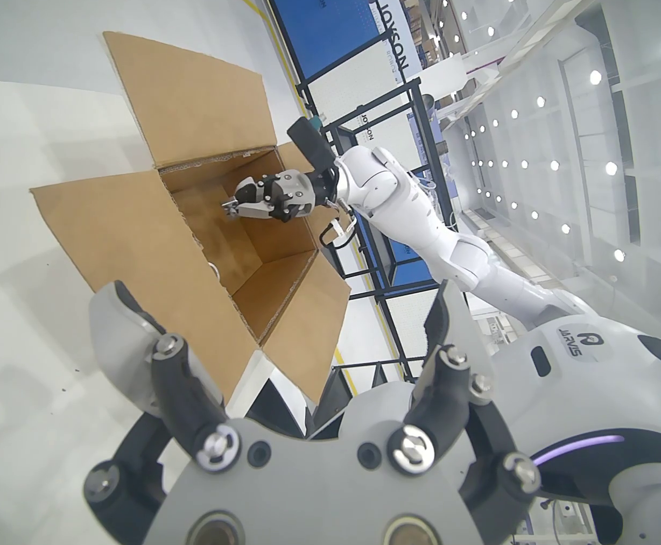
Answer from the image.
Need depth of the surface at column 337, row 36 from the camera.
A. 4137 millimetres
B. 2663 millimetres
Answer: B. 2663 millimetres
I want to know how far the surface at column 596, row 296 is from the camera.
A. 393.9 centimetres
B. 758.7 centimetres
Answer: A. 393.9 centimetres
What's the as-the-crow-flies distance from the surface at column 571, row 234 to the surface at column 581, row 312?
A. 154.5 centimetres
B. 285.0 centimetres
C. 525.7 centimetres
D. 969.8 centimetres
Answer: C. 525.7 centimetres
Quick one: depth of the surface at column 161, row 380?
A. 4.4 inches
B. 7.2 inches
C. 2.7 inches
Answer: C. 2.7 inches
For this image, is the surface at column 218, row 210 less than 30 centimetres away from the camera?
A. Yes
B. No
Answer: B. No
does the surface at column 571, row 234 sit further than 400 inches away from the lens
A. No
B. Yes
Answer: A. No
